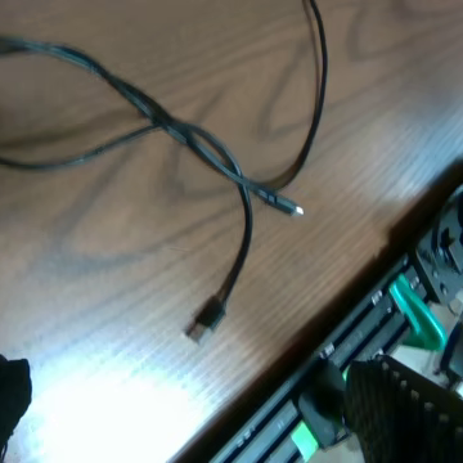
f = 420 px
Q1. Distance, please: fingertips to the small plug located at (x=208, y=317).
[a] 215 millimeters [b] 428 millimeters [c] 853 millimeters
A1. [a]

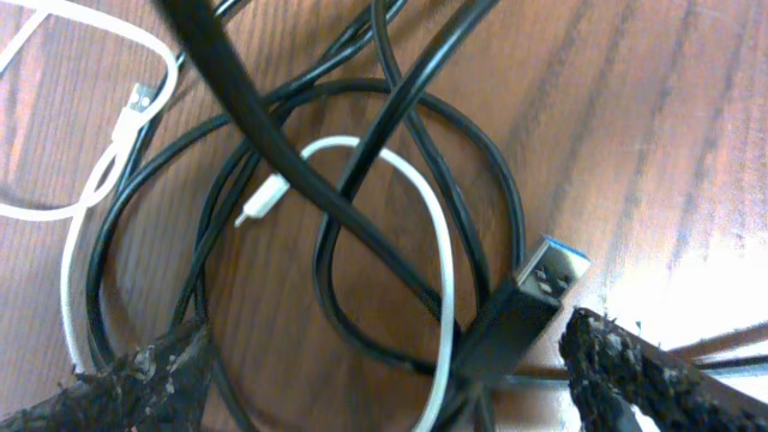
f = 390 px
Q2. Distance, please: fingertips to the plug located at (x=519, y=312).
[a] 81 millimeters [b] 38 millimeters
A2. [b]

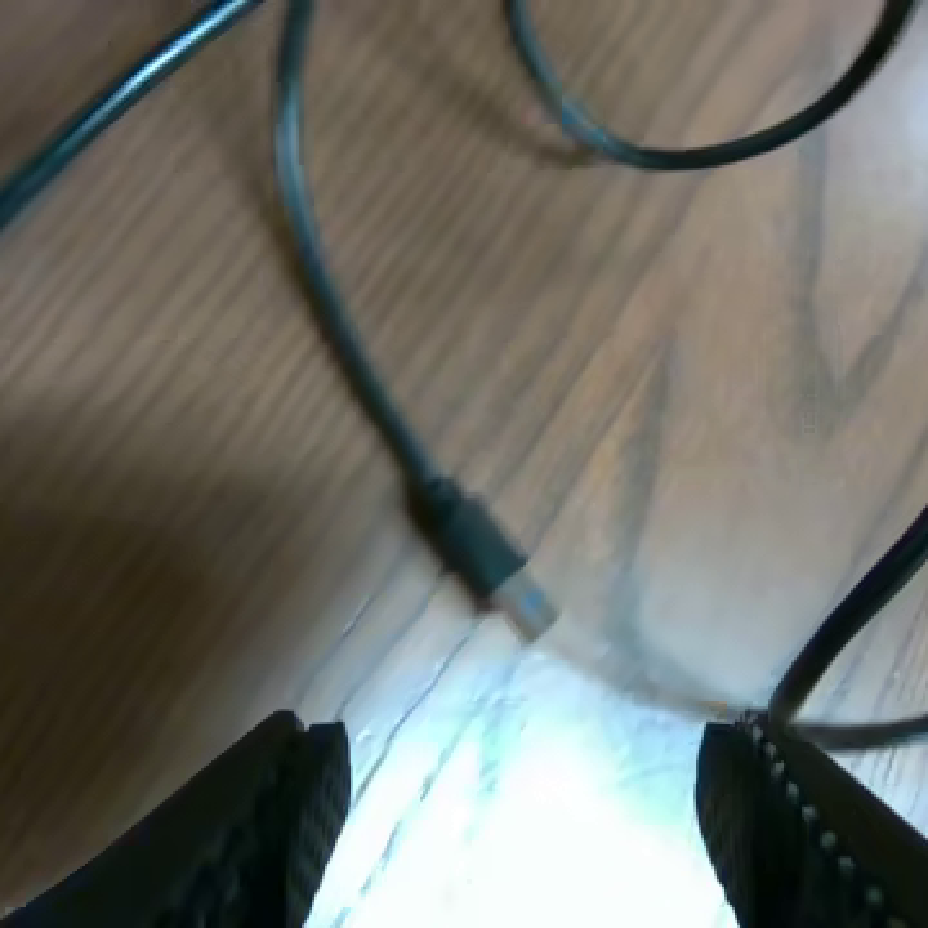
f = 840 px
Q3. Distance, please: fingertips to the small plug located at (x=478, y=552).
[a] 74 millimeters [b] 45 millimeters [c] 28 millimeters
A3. [a]

